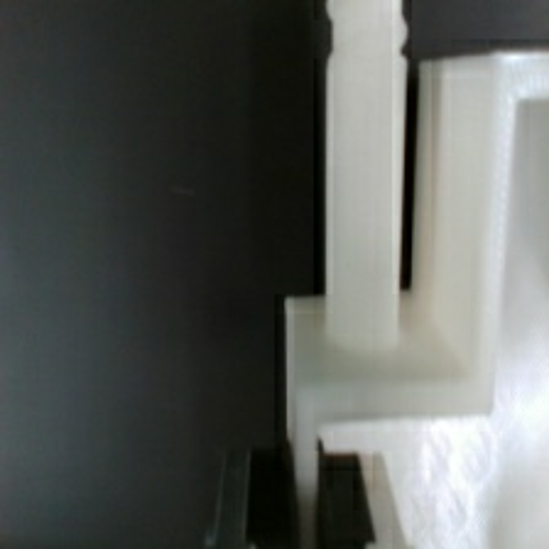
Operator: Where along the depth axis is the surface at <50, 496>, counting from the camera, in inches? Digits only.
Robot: 4.6
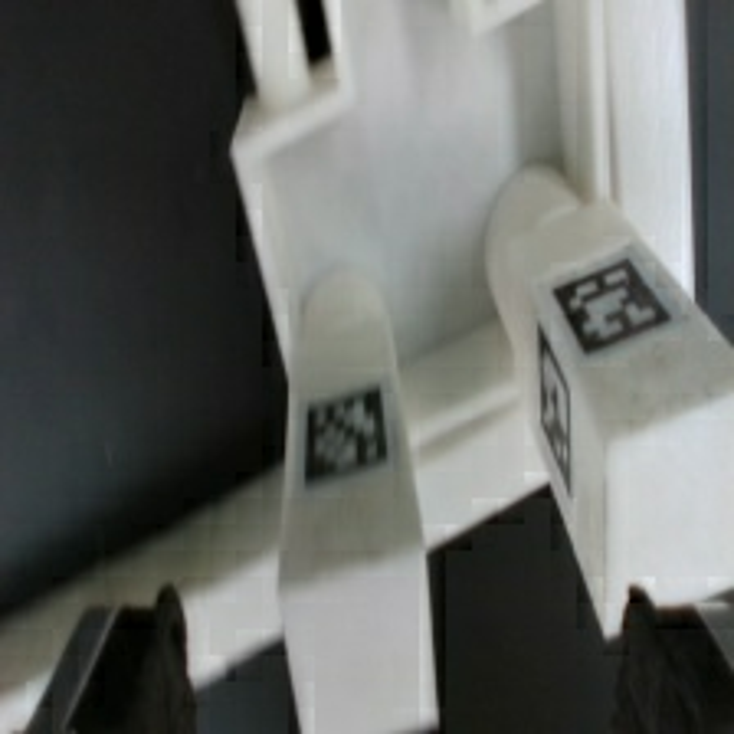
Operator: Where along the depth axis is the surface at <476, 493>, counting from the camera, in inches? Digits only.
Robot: 7.0
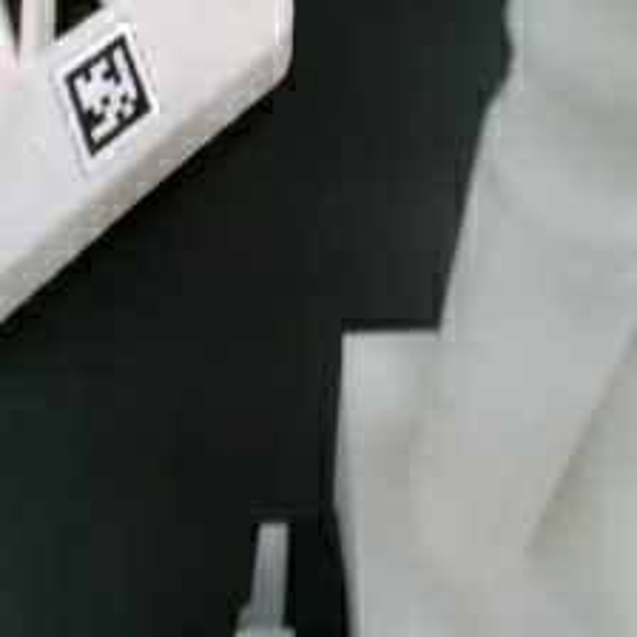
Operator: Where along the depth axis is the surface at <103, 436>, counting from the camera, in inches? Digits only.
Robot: 5.4
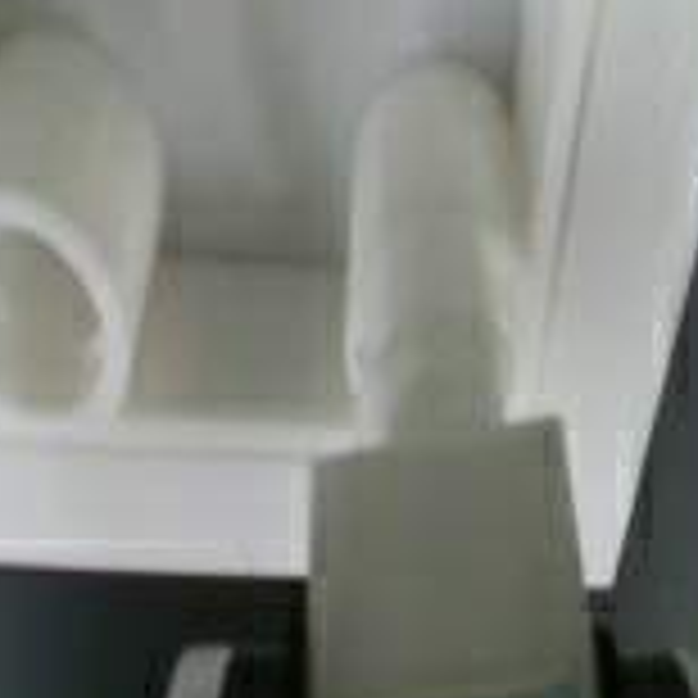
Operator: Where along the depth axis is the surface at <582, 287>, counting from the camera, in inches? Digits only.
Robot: 4.4
